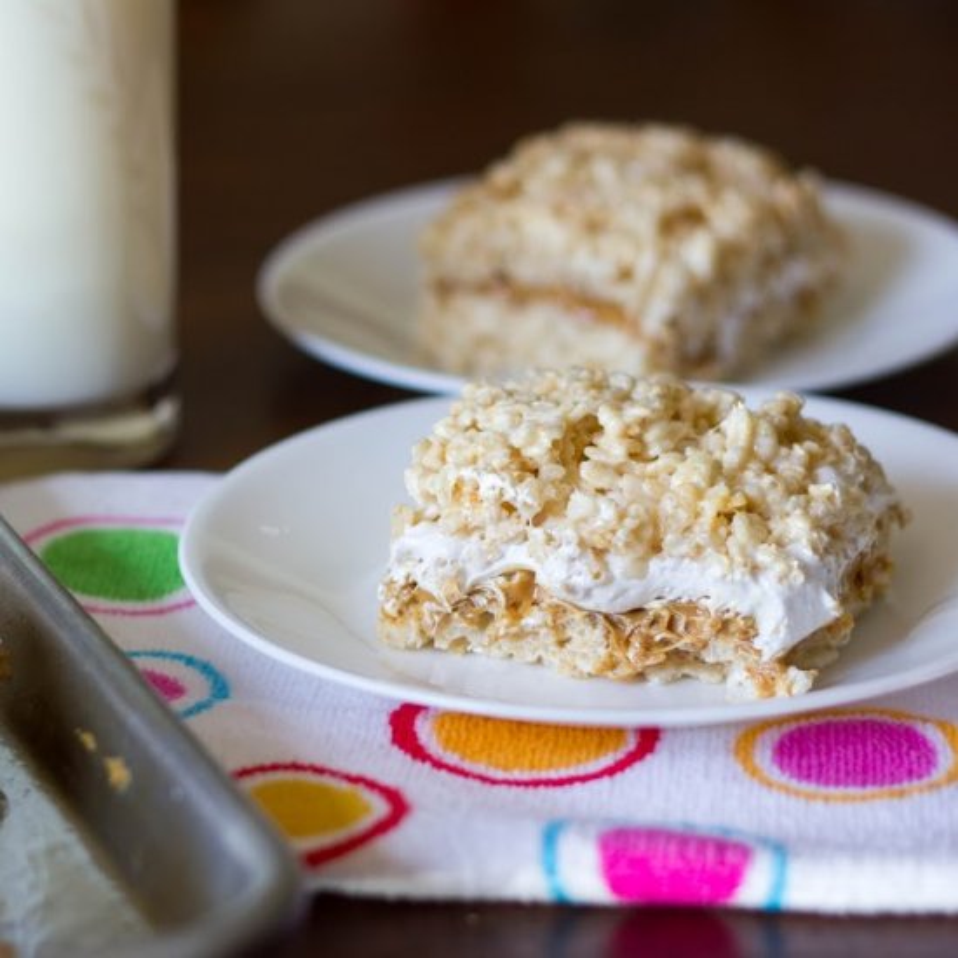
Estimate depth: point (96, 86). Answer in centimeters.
58.7 cm.
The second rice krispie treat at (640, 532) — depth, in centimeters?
49.1 cm.
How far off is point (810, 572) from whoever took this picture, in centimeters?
49.1 cm.
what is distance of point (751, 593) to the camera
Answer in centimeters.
49.0 cm.
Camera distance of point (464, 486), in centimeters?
50.3 cm.
